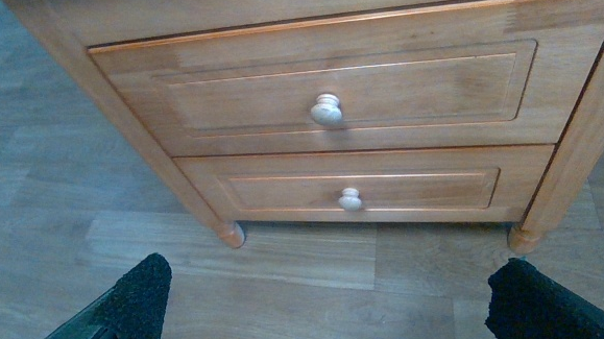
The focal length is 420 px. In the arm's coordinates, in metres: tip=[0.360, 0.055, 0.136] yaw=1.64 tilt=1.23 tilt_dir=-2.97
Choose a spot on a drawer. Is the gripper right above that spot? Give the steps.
Drawer: pixel (469, 185)
Going straight down, the gripper lands: below the picture
Error right in the picture ~ 0.106 m
Error up in the picture ~ 0.215 m
Picture right, in the arm's axes = (cos(yaw), sin(yaw)) = (cos(1.64), sin(1.64)) = (-0.069, 0.998)
Picture up, in the arm's axes = (-sin(yaw), cos(yaw)) = (-0.998, -0.069)
Move = error right * picture right + error up * picture up = 0.106 * (-0.069, 0.998) + 0.215 * (-0.998, -0.069) = (-0.222, 0.091) m
Target = tip + move = (0.360, 0.055) + (-0.222, 0.091) = (0.138, 0.146) m
Distance to move = sqrt((-0.222)**2 + 0.091**2) = 0.240 m
Lined up (within 0.02 m)? 0.240 >= 0.02, so no
